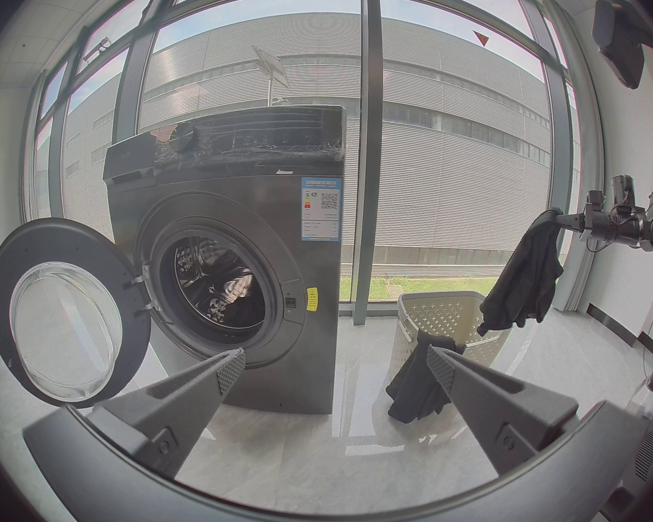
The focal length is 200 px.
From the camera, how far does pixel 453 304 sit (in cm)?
67.6

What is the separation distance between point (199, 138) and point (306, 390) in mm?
649

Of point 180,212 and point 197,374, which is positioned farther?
point 180,212

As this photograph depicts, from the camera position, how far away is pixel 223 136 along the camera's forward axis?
27.7 centimetres

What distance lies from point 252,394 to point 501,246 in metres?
1.53

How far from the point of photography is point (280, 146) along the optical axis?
28.2 cm

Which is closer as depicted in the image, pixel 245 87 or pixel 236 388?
pixel 236 388

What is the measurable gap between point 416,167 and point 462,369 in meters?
1.01

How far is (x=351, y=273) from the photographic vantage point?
3.410 feet

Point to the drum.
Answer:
(220, 288)

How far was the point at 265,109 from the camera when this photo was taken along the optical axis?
0.27 meters

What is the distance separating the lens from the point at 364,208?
824 mm

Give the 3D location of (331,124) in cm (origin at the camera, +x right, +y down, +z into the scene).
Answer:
(0.8, -22.2, 27.5)

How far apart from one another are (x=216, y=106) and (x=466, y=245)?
160.2 centimetres

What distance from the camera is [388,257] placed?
102.3cm

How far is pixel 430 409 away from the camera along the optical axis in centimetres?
44.6

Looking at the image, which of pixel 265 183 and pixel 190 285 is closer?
pixel 265 183

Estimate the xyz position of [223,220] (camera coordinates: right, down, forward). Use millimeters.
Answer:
(-195, -76, 342)
